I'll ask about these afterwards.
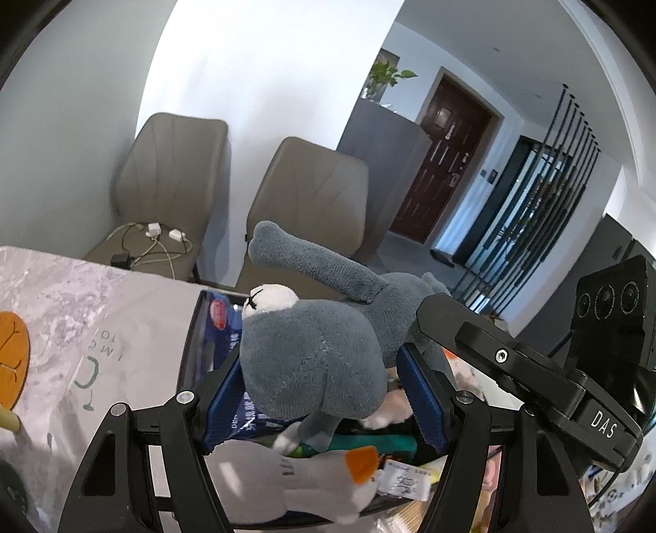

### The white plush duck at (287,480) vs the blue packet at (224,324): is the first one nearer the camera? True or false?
True.

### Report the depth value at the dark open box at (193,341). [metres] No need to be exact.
0.18

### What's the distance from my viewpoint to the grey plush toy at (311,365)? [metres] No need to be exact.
0.09

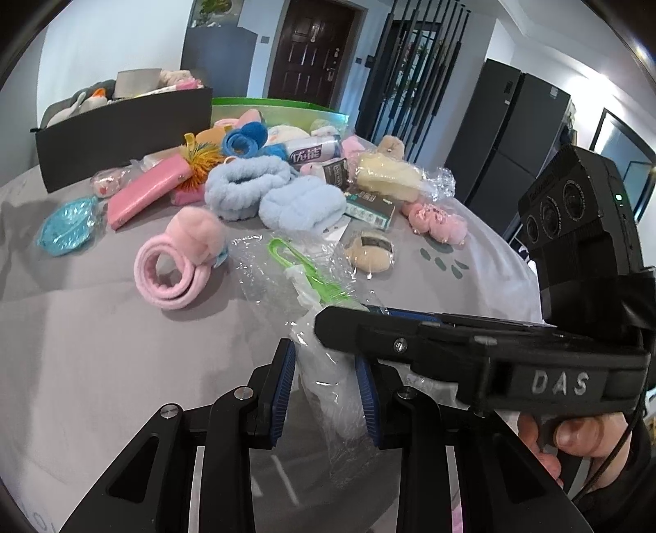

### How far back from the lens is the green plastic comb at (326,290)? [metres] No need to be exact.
0.14

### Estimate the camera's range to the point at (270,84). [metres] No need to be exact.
2.27

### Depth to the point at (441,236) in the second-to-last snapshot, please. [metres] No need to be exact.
3.01

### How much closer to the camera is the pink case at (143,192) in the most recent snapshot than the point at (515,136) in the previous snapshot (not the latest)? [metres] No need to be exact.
1.93

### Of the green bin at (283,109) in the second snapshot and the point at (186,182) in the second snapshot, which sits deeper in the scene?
green bin at (283,109) in the second snapshot

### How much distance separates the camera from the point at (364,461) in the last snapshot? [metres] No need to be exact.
0.11

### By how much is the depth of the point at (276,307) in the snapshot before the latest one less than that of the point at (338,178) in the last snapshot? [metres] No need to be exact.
0.19

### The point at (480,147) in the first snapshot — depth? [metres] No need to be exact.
2.34

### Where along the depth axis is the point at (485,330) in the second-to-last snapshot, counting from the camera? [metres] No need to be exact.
0.08

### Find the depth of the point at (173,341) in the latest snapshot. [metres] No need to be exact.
0.13

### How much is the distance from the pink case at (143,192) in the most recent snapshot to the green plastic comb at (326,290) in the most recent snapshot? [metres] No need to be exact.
0.21

